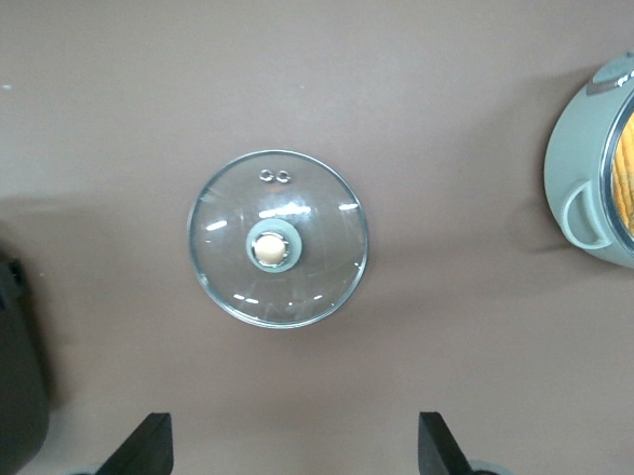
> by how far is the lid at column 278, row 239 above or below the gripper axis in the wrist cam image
up: 6 cm
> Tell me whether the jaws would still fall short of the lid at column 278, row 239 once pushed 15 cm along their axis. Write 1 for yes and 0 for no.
1
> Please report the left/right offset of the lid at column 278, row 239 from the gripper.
left: 4 cm
